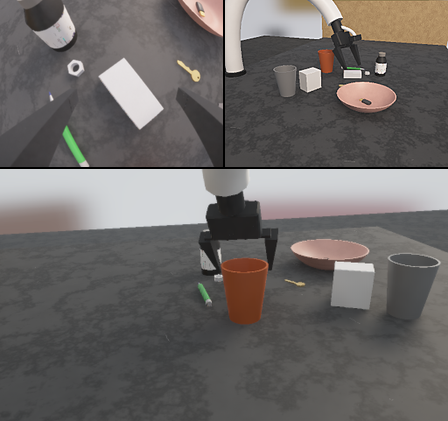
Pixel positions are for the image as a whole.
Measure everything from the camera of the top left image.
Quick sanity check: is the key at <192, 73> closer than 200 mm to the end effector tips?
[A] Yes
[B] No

[A]

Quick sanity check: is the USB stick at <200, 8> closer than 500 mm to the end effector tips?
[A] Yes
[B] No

[A]

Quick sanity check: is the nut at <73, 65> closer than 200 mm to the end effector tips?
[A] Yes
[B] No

[A]

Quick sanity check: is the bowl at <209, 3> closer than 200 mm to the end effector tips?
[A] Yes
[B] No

[B]

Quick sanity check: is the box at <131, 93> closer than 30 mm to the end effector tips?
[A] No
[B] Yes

[B]

